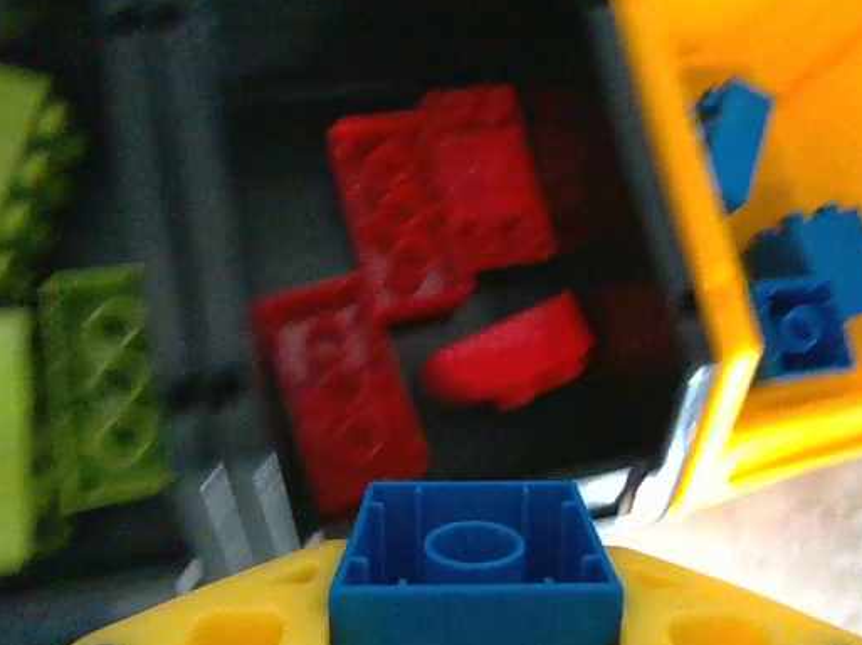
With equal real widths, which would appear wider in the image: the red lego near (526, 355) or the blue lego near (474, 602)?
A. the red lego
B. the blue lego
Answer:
B
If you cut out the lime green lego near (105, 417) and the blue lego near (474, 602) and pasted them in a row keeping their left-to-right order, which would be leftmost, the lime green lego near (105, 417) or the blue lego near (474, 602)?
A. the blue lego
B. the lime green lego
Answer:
B
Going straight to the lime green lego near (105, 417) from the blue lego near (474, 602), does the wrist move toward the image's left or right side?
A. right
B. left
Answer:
B
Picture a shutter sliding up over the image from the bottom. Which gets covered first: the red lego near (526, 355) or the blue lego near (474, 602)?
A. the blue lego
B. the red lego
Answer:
A
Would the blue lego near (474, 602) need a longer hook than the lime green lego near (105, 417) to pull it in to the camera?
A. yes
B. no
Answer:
B
